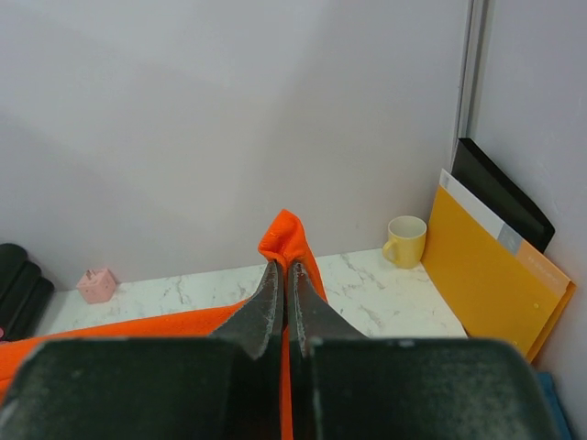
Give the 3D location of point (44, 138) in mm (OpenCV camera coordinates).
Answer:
(-485, -161, 695)

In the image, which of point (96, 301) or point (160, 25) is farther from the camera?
point (96, 301)

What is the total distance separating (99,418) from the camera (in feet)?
0.097

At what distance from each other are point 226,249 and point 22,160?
1.509ft

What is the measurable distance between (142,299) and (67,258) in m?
0.215

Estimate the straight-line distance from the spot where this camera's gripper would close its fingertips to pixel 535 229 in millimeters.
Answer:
495

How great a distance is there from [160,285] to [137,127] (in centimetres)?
41.1

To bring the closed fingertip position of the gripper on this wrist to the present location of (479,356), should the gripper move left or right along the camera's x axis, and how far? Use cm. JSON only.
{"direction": "right", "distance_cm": 1.9}

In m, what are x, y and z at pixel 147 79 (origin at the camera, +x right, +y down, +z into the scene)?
(-0.258, -0.253, 0.634)

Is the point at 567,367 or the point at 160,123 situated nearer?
the point at 567,367

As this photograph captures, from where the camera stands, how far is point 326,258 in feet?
2.914

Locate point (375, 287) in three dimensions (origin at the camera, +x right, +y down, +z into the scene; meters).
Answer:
(0.184, 0.146, 0.788)

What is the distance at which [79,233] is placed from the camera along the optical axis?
83.6 centimetres

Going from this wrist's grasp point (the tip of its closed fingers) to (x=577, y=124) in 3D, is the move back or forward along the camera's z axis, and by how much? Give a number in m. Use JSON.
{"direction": "forward", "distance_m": 0.276}

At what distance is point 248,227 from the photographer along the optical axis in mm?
839

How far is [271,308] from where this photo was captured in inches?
3.73

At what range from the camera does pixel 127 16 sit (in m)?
0.576

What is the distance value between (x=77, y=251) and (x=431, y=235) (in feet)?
2.726

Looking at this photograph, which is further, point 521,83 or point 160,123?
point 160,123

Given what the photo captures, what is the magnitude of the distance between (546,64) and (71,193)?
88.1cm

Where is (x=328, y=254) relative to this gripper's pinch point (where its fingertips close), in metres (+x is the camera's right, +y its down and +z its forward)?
(0.094, 0.062, 0.745)

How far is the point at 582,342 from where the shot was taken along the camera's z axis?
0.463m

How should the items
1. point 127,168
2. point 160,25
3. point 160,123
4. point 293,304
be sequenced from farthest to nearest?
point 127,168
point 160,123
point 160,25
point 293,304

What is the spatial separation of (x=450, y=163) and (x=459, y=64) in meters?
0.199

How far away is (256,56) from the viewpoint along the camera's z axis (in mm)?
617

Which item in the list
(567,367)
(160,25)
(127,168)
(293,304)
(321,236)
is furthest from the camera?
(321,236)

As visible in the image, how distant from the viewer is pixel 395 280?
2.609ft
